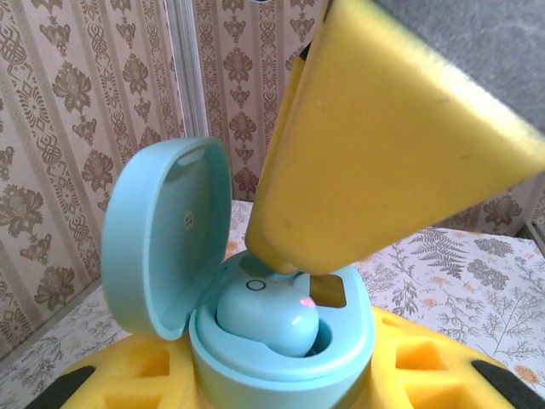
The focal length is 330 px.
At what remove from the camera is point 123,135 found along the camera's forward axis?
0.60 m

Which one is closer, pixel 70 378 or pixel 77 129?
pixel 70 378

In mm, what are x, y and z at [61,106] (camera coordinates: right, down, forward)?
(-314, -144, 483)

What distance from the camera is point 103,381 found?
65 mm

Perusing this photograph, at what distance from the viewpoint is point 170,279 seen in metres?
0.08

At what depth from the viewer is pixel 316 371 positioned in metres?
0.07

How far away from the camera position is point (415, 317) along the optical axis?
464mm

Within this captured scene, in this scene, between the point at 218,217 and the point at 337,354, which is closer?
the point at 337,354

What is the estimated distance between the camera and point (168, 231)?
0.269 feet

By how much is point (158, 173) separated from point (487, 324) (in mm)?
522

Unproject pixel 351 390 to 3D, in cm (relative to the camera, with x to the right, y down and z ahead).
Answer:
(1.6, 3.9, 6.9)

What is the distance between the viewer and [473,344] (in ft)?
1.38

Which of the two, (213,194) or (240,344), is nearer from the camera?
(240,344)

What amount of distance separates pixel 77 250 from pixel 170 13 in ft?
1.62

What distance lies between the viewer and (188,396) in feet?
0.21

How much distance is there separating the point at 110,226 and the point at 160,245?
20 mm

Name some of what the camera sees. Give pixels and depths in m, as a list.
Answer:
- open teal plastic charging case (349, 341): 0.073 m

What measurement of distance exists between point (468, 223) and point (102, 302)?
2.336 feet
